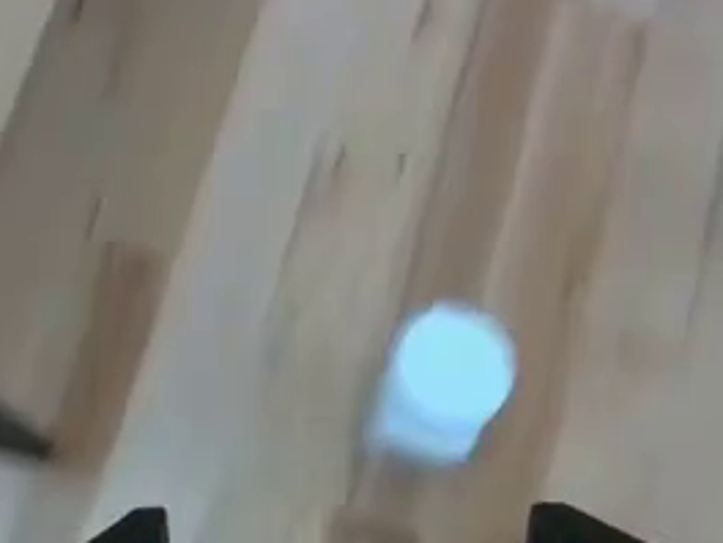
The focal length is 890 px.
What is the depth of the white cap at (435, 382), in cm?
28.7
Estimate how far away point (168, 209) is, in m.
0.385
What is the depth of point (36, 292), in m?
0.376
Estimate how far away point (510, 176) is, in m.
0.393
